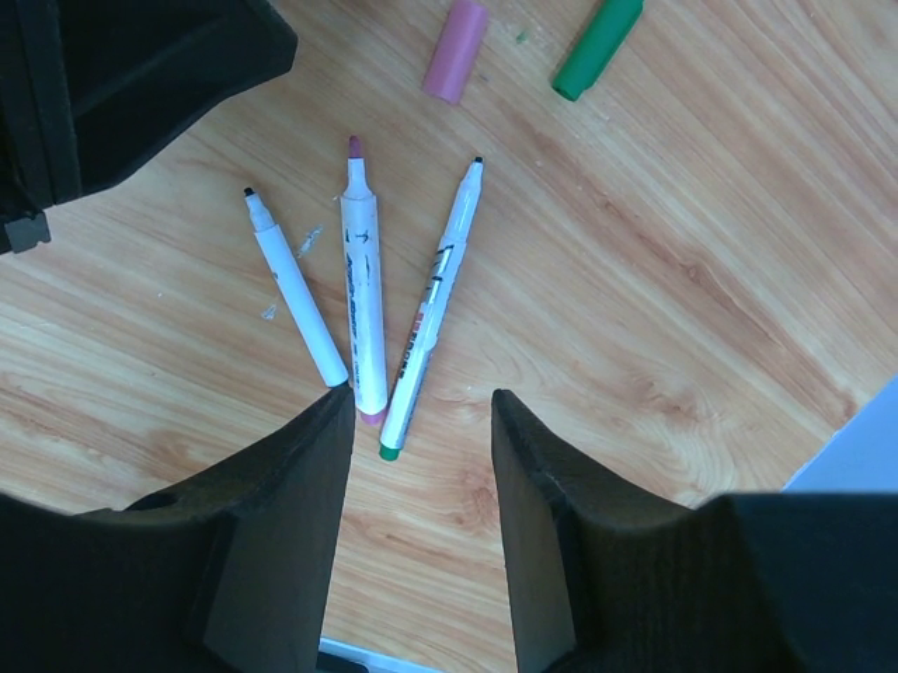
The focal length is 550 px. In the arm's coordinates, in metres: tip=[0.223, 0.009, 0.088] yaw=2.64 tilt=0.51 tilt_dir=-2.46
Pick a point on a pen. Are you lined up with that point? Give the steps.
Pen: pixel (431, 311)
Where the gripper would land: (388, 308)
Offset right in the picture ~ 0.017 m
Offset up in the picture ~ 0.001 m
Picture right, in the arm's axes = (cos(yaw), sin(yaw)) = (cos(2.64), sin(2.64)) = (-0.877, 0.481)
Picture up, in the arm's axes = (-sin(yaw), cos(yaw)) = (-0.481, -0.877)
Move = offset right * picture right + offset up * picture up = 0.017 * (-0.877, 0.481) + 0.001 * (-0.481, -0.877) = (-0.015, 0.007) m
Goal = tip + move = (0.223, 0.009) + (-0.015, 0.007) = (0.208, 0.016) m
Distance to move = sqrt((-0.015)**2 + 0.007**2) = 0.017 m
Lined up (within 0.02 m)? 0.017 < 0.02, so yes
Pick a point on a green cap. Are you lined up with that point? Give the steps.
Green cap: pixel (612, 21)
Where the gripper would land: (388, 308)
Offset right in the picture ~ 0.078 m
Offset up in the picture ~ 0.102 m
Picture right, in the arm's axes = (cos(yaw), sin(yaw)) = (cos(2.64), sin(2.64)) = (-0.877, 0.481)
Picture up, in the arm's axes = (-sin(yaw), cos(yaw)) = (-0.481, -0.877)
Move = offset right * picture right + offset up * picture up = 0.078 * (-0.877, 0.481) + 0.102 * (-0.481, -0.877) = (-0.117, -0.052) m
Goal = tip + move = (0.223, 0.009) + (-0.117, -0.052) = (0.106, -0.043) m
Distance to move = sqrt((-0.117)**2 + (-0.052)**2) = 0.128 m
Lined up (within 0.02 m)? 0.128 >= 0.02, so no
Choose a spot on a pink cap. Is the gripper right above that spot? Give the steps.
Pink cap: pixel (453, 59)
Where the gripper would land: (388, 308)
Offset right in the picture ~ 0.024 m
Offset up in the picture ~ 0.090 m
Picture right, in the arm's axes = (cos(yaw), sin(yaw)) = (cos(2.64), sin(2.64)) = (-0.877, 0.481)
Picture up, in the arm's axes = (-sin(yaw), cos(yaw)) = (-0.481, -0.877)
Move = offset right * picture right + offset up * picture up = 0.024 * (-0.877, 0.481) + 0.090 * (-0.481, -0.877) = (-0.064, -0.067) m
Goal = tip + move = (0.223, 0.009) + (-0.064, -0.067) = (0.159, -0.058) m
Distance to move = sqrt((-0.064)**2 + (-0.067)**2) = 0.093 m
Lined up (within 0.02 m)? 0.093 >= 0.02, so no
